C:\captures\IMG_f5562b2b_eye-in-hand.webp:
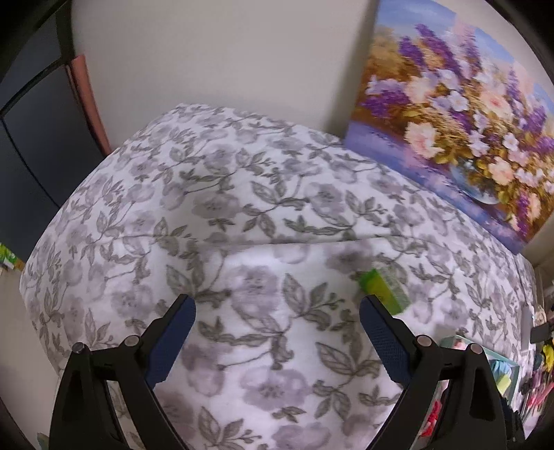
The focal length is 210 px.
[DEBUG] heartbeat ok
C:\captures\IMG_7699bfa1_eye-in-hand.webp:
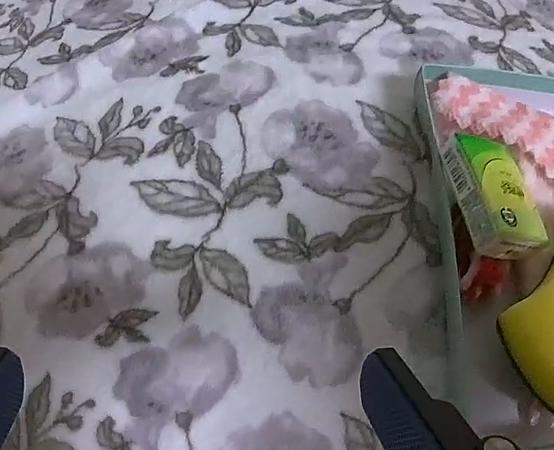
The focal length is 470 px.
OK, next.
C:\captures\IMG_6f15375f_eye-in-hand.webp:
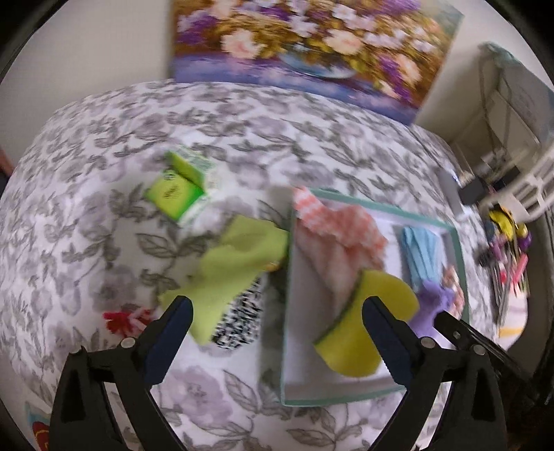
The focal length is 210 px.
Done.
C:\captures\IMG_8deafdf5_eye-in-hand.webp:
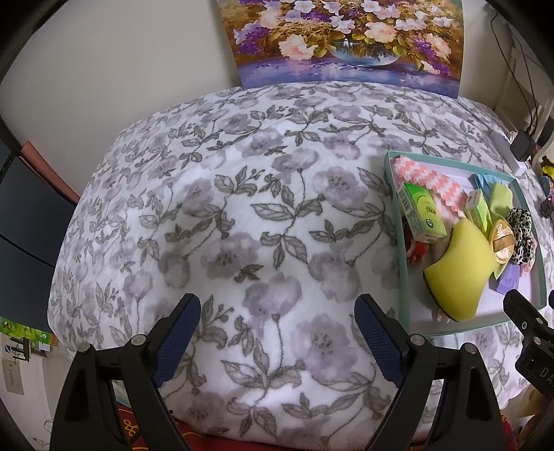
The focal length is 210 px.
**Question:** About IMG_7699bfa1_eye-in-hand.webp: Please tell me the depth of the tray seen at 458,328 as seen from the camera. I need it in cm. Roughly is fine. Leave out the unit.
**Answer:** 21

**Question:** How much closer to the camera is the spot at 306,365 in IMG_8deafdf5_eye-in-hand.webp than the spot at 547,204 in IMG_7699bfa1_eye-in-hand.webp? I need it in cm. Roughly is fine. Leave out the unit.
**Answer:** 5

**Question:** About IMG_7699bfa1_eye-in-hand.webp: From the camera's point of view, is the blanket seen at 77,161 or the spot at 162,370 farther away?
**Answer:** blanket seen at 77,161

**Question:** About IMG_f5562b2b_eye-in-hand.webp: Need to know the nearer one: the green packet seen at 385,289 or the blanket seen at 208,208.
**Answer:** green packet

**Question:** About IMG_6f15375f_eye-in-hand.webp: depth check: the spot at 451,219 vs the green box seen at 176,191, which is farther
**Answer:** spot at 451,219

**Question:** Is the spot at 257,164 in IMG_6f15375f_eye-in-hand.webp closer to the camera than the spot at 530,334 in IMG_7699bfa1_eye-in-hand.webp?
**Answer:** no

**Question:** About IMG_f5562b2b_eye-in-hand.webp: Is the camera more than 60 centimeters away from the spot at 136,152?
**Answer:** no

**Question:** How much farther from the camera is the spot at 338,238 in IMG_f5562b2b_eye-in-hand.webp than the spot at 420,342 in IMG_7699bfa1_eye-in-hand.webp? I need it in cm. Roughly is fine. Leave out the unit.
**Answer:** 6

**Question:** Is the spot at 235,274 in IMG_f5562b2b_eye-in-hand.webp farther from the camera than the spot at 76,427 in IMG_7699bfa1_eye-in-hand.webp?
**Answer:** yes

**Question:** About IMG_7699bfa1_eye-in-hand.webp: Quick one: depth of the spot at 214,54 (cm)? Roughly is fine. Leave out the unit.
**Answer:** 34

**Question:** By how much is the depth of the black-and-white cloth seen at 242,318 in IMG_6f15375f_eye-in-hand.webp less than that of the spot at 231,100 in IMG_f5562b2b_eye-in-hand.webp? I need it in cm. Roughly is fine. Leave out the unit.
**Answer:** 31

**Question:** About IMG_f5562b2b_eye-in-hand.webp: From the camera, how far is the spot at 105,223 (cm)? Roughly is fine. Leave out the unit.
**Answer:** 29

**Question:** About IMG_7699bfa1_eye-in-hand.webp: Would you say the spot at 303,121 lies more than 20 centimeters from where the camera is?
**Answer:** yes

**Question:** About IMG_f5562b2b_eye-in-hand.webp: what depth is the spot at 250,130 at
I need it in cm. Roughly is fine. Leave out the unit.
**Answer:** 43

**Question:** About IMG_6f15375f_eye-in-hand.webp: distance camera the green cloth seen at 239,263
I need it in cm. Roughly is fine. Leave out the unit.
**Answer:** 17

